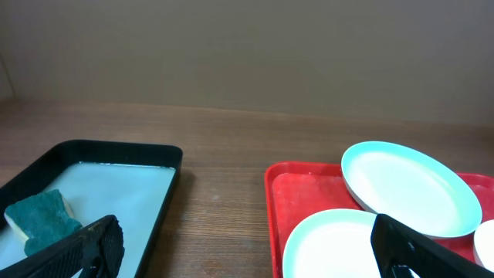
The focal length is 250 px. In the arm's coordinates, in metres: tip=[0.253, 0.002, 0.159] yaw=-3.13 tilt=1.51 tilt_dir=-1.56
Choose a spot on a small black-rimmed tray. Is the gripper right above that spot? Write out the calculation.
Small black-rimmed tray: pixel (113, 177)
Spot straight below the gripper: below the image
Offset right in the image ≈ -0.182 m
Offset up in the image ≈ 0.221 m
Image right, in the arm's axes = (cos(yaw), sin(yaw)) = (cos(-3.13), sin(-3.13)) = (-1.000, -0.012)
Image up, in the arm's axes = (-sin(yaw), cos(yaw)) = (0.012, -1.000)
Move = offset right × image right + offset up × image up = -0.182 × (-1.000, -0.012) + 0.221 × (0.012, -1.000) = (0.185, -0.219) m
Target = tip + move = (0.253, 0.002) + (0.185, -0.219) = (0.438, -0.217) m
Distance to move = √(0.185² + (-0.219)²) = 0.287 m
Lined up (within 0.02 m)? 0.287 ≥ 0.02, so no
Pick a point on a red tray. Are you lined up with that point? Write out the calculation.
Red tray: pixel (306, 188)
Spot straight below the gripper: below the image
Offset right in the image ≈ 0.102 m
Offset up in the image ≈ 0.227 m
Image right, in the arm's axes = (cos(yaw), sin(yaw)) = (cos(-3.13), sin(-3.13)) = (-1.000, -0.012)
Image up, in the arm's axes = (-sin(yaw), cos(yaw)) = (0.012, -1.000)
Move = offset right × image right + offset up × image up = 0.102 × (-1.000, -0.012) + 0.227 × (0.012, -1.000) = (-0.099, -0.228) m
Target = tip + move = (0.253, 0.002) + (-0.099, -0.228) = (0.154, -0.226) m
Distance to move = √((-0.099)² + (-0.228)²) = 0.249 m
Lined up (within 0.02 m)? 0.249 ≥ 0.02, so no
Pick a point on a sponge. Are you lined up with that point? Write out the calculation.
Sponge: pixel (40, 219)
Spot straight below the gripper: below the image
Offset right in the image ≈ -0.203 m
Offset up in the image ≈ 0.114 m
Image right, in the arm's axes = (cos(yaw), sin(yaw)) = (cos(-3.13), sin(-3.13)) = (-1.000, -0.012)
Image up, in the arm's axes = (-sin(yaw), cos(yaw)) = (0.012, -1.000)
Move = offset right × image right + offset up × image up = -0.203 × (-1.000, -0.012) + 0.114 × (0.012, -1.000) = (0.204, -0.112) m
Target = tip + move = (0.253, 0.002) + (0.204, -0.112) = (0.457, -0.110) m
Distance to move = √(0.204² + (-0.112)²) = 0.233 m
Lined up (within 0.02 m)? 0.233 ≥ 0.02, so no
